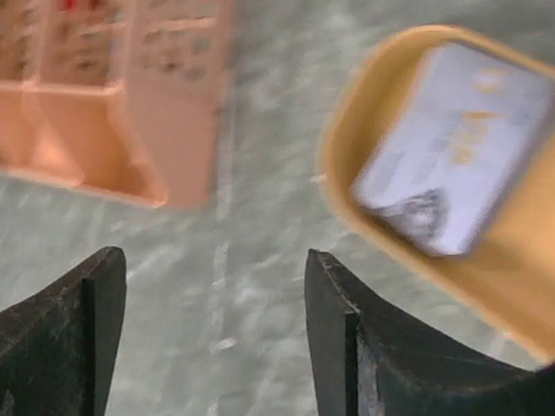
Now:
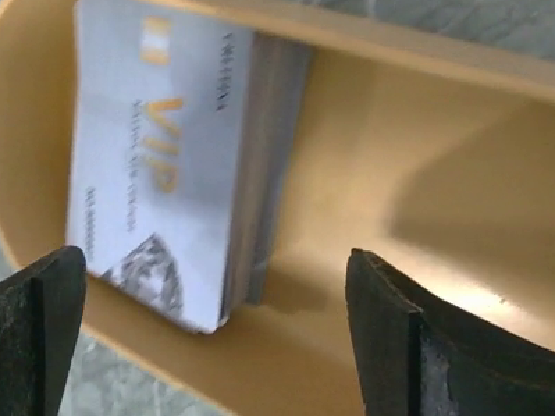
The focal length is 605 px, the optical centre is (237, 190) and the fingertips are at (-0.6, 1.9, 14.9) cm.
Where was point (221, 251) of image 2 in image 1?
[477, 209]
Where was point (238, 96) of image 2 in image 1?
[532, 120]
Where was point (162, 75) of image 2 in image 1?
[480, 99]
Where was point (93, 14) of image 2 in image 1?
[449, 57]
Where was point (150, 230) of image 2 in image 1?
[436, 185]
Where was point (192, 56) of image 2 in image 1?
[509, 93]
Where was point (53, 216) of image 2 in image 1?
[352, 167]
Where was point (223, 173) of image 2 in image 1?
[502, 161]
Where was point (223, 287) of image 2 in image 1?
[468, 232]
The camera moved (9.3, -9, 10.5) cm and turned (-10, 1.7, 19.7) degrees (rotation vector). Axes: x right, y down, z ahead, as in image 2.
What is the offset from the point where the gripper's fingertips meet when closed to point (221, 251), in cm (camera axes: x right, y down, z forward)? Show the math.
Same point in image 1: (477, 209)
Lens distortion: small
Corrected for the turn = (477, 209) rotated by (10, -1.7, -19.7) degrees = (436, 25)
Disparity in y = 25 - 251 = -226 px
Pixels from centre = 25 - 190 = -165 px
Depth = (focal length · move down - pixels from centre · move ahead) / disparity = (605 · (-9) - (-165) · 10.5) / (-226) = (-5445 - (-1732.5)) / (-226) = -3712.5 / (-226) = 16.4 cm
Right of the camera = (x - centre x) · depth / focal length = (221 - 237) · 16.4 / 605 = -0.4 cm
Down from the camera = (y - centre y) · depth / focal length = (251 - 190) · 16.4 / 605 = 1.7 cm
Offset = (right, down, depth) - fingertips = (-0.4, 1.7, 16.4) - (-0.6, 1.9, 14.9) = (0.2, -0.2, 1.5) cm
If I closed now, would that point be between the fingertips? maybe
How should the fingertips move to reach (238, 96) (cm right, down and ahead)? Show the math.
Same point in image 1: (532, 120)
Lens distortion: small
Corrected for the turn = (532, 120) rotated by (10, -1.7, -19.7) degrees = (464, -84)
Disparity in x = 464 - 238 = 226 px
Pixels from centre = 464 - 237 = 227 px
Depth = (focal length · move right - pixels from centre · move ahead) / disparity = (605 · 9.3 - 227 · 10.5) / 226 = (5626.5 - 2383.5) / 226 = 3243 / 226 = 14.3 cm
Right of the camera = (x - centre x) · depth / focal length = (238 - 237) · 14.3 / 605 = 0.0 cm
Down from the camera = (y - centre y) · depth / focal length = (96 - 190) · 14.3 / 605 = -2.2 cm
Offset = (right, down, depth) - fingertips = (0.0, -2.2, 14.3) - (-0.6, 1.9, 14.9) = (0.6, -4.1, -0.6) cm
If I closed now, would that point be between the fingertips? no
